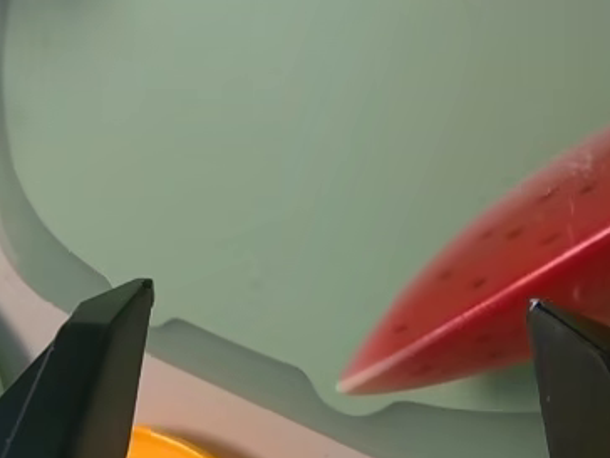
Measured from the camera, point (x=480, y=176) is 204 millimetres away.
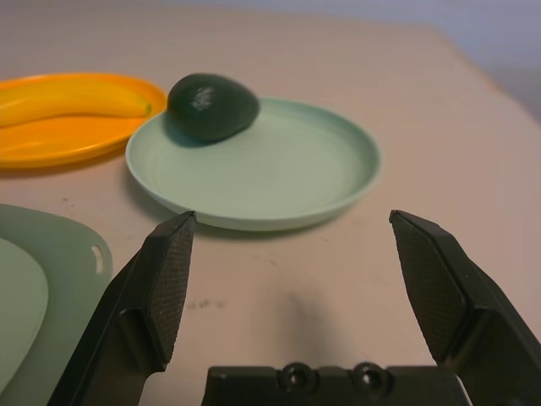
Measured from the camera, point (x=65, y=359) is 127 millimetres away.
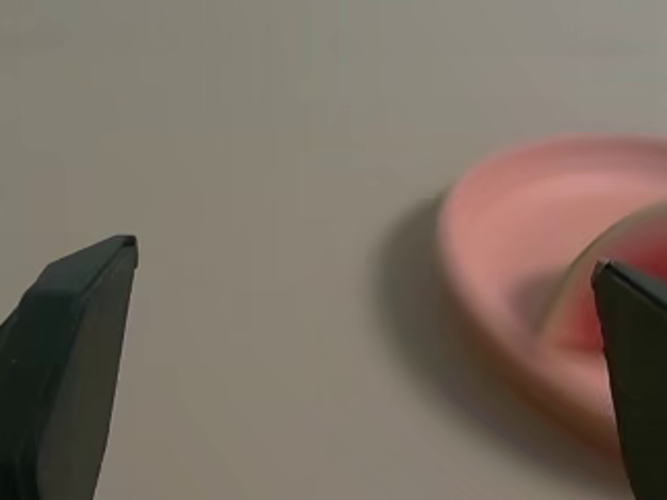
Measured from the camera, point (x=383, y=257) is 296 millimetres away.
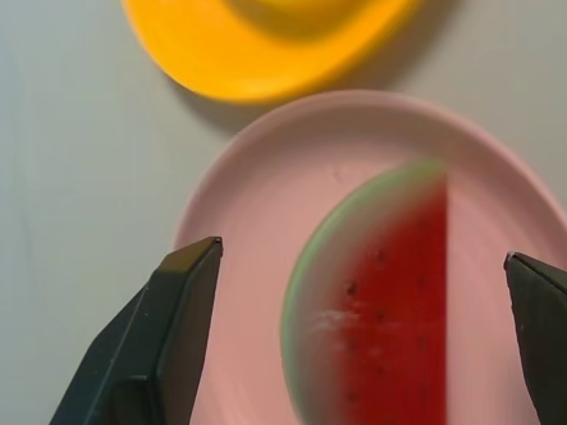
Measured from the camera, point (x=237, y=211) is 247 millimetres away.
